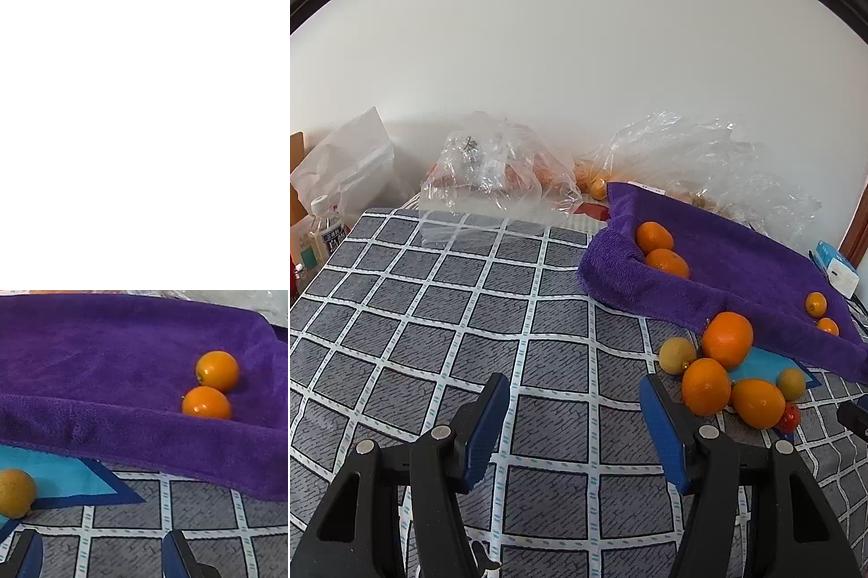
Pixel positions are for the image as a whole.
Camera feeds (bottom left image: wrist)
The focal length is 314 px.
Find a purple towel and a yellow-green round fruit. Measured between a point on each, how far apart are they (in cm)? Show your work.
Purple towel: at (112, 366), depth ≈ 26.4 cm
Yellow-green round fruit: at (12, 492), depth ≈ 16.0 cm
Gap across the image ≈ 11.2 cm
Depth gap = 26.4 - 16.0 = 10.4 cm
Distance = sqrt(gap across the image^2 + depth gap^2) = sqrt(11.2^2 + 10.4^2) = 15.3 cm
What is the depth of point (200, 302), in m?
0.297
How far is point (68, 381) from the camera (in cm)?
25.3
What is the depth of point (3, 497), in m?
0.160
